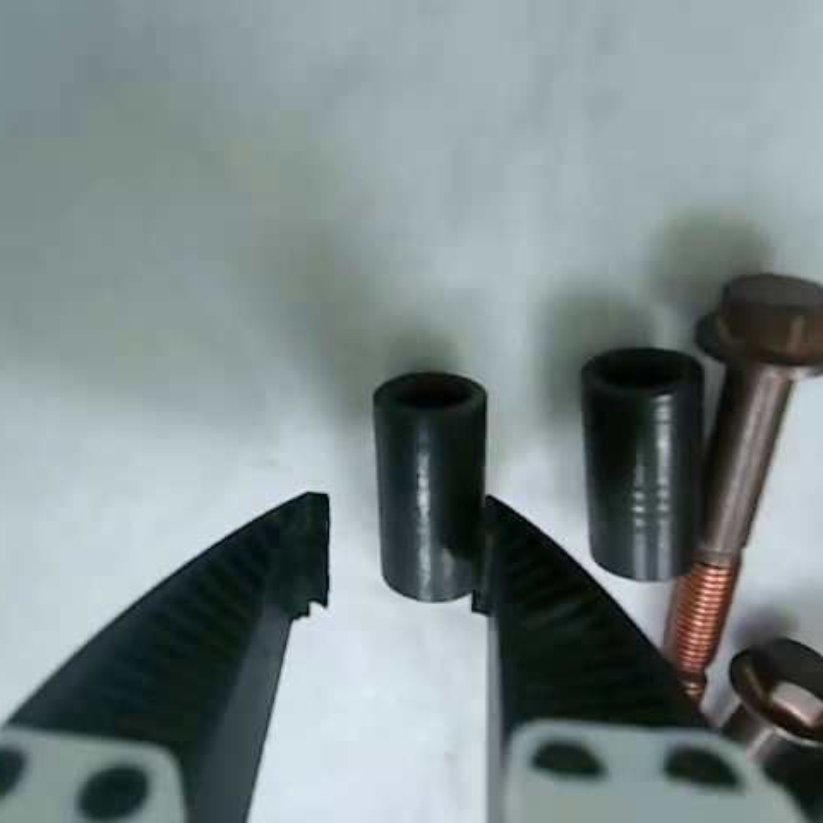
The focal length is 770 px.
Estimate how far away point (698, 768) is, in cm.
7.4
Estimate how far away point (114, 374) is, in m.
0.13
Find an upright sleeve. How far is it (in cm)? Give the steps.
Location: (431, 465)
Endpoints: (430, 373), (441, 601)
Apparent size = √((441 - 430)² + (601 - 373)²) = 228 px
True size ≈ 3.8 cm
Depth = focal length · true size / apparent size = 770 · 3.8 / 228 = 12.8 cm
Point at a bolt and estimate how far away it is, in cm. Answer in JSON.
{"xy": [739, 453], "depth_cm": 12.1}
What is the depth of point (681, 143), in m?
0.11
